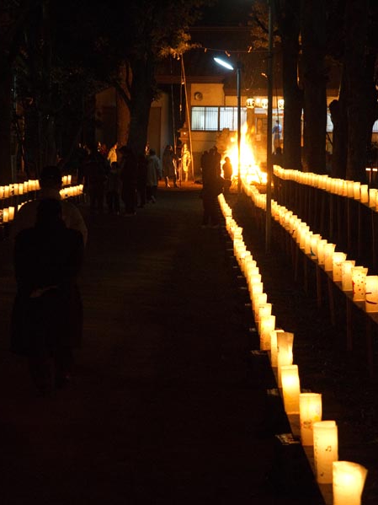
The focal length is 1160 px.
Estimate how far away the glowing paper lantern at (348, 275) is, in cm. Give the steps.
Endpoints: (348, 260), (346, 291)
Physical span ~ 29.2 cm
Span in pixels = sqrt((348 - 346)**2 + (291 - 260)**2) = 31 px
Distance from the camera = focal length * physical span / span in pixels = 1160 * 29.2 / 31 = 1092.6 cm
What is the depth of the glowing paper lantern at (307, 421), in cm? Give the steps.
Endpoints: (310, 392), (310, 446)
Physical span ~ 30.2 cm
Span in pixels = 446 - 392 = 54 px
Distance from the camera = focal length * physical span / span in pixels = 1160 * 30.2 / 54 = 648.7 cm
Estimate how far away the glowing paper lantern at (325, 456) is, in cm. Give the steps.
Endpoints: (324, 420), (327, 484)
Physical span ~ 32.2 cm
Span in pixels = sqrt((327 - 324)**2 + (484 - 420)**2) = 64 px
Distance from the camera = focal length * physical span / span in pixels = 1160 * 32.2 / 64 = 583.6 cm
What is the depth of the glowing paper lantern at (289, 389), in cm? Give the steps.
Endpoints: (289, 365), (292, 415)
Physical span ~ 31.2 cm
Span in pixels = sqrt((292 - 289)**2 + (415 - 365)**2) = 50 px
Distance from the camera = focal length * physical span / span in pixels = 1160 * 31.2 / 50 = 723.8 cm
